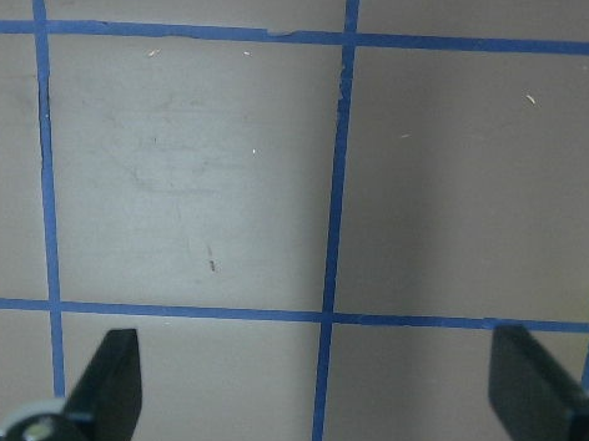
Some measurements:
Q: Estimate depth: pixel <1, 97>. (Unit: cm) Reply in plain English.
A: Pixel <1, 97> sits about 45.5cm away.
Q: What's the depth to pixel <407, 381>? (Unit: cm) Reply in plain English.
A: 54.5cm from the camera.
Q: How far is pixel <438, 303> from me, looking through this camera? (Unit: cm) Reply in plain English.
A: Approximately 52.2cm.
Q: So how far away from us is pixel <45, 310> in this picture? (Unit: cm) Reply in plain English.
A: Looks like 51.3cm.
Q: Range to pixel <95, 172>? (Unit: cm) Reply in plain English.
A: The depth is 47.6cm.
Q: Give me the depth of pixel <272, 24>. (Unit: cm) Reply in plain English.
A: Approximately 44.5cm.
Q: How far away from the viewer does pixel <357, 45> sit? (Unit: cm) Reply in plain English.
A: Estimated at 45.2cm.
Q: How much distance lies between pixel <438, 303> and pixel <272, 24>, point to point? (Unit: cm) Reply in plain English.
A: Approximately 27.7cm.
